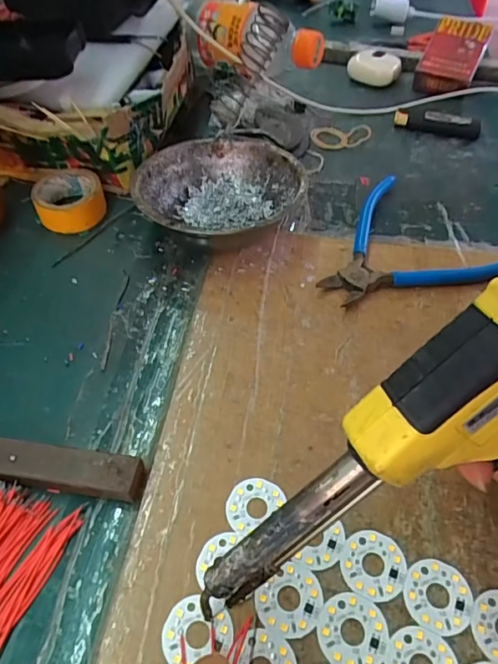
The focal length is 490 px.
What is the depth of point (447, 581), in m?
0.223
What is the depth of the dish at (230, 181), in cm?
38.0
